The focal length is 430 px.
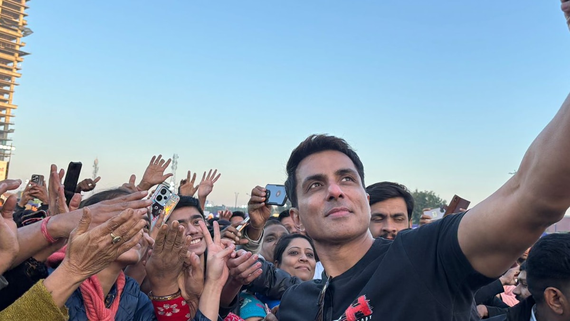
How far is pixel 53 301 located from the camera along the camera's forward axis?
2.04 m

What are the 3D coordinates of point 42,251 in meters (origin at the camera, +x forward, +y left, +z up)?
(2.66, 1.49, -0.56)

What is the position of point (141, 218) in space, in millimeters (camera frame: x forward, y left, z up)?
(2156, 718, -287)

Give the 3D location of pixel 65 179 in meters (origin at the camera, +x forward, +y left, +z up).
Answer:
(3.85, 1.95, -0.17)

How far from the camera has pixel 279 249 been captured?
16.4 feet

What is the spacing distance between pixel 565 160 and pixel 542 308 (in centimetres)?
186

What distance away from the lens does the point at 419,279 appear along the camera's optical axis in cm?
180

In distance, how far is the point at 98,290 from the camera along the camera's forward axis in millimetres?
2525

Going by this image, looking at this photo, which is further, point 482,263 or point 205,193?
point 205,193

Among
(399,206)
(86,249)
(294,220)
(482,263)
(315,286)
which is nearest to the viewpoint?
(482,263)

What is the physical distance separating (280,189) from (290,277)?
2.65ft

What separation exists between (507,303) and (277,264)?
2.57 m

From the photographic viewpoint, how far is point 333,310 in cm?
210

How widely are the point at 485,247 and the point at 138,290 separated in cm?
216

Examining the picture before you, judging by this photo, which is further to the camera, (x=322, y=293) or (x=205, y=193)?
(x=205, y=193)

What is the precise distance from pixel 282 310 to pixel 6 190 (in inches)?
70.0

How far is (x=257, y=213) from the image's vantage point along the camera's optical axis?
420cm

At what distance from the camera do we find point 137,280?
3271mm

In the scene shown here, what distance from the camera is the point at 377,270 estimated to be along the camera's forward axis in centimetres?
198

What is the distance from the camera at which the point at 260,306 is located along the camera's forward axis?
3615mm

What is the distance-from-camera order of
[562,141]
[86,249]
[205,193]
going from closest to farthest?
[562,141]
[86,249]
[205,193]

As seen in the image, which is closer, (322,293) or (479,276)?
(479,276)

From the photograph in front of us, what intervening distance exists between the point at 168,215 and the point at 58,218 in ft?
2.19
